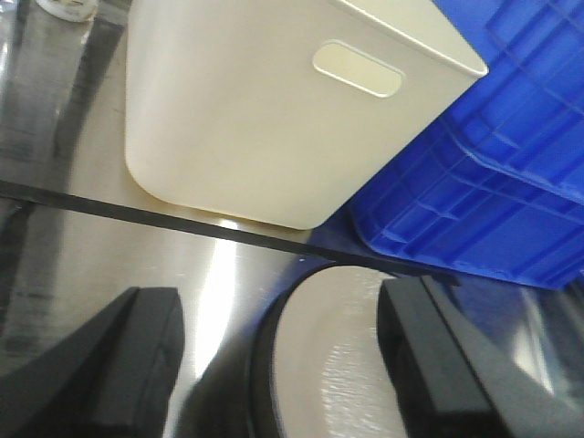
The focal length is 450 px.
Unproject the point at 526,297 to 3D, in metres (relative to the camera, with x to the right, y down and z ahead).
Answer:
(0.363, 0.141, 0.672)

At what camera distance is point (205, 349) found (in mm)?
340

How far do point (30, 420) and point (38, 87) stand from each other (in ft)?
1.499

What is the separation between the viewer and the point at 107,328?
9.2 cm

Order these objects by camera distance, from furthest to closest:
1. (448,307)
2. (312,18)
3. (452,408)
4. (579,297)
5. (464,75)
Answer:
(579,297), (464,75), (312,18), (448,307), (452,408)

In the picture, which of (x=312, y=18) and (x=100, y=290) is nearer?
(x=312, y=18)

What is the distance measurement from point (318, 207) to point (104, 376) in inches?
14.19

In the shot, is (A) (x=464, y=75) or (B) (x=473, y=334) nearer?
(B) (x=473, y=334)

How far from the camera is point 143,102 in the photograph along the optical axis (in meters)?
0.336

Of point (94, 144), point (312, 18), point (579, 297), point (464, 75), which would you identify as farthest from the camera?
point (579, 297)

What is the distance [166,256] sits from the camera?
38.3cm

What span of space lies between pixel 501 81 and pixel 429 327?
0.364 m

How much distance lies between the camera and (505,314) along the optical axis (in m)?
0.610

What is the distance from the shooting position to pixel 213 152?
1.145 ft

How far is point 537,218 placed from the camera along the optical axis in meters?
0.531

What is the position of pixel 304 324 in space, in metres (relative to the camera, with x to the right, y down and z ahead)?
(0.017, 0.092, 0.338)

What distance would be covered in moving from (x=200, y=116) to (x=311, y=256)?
21.0cm

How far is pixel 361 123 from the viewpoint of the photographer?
35.3cm

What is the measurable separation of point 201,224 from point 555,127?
338 millimetres

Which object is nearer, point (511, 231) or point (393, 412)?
point (393, 412)

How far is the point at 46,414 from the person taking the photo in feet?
0.222

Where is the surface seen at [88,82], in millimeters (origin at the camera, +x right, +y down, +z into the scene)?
(-209, -129, 487)

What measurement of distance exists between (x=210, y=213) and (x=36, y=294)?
0.520 ft
